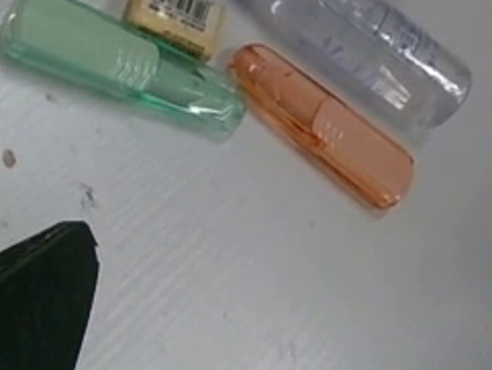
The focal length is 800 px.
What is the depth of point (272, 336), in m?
0.281
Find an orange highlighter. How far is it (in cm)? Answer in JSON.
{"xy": [372, 168], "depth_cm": 31.1}
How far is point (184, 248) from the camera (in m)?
0.272
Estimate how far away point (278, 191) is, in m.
0.298
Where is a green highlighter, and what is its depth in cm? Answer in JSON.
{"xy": [54, 35], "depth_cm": 25.2}
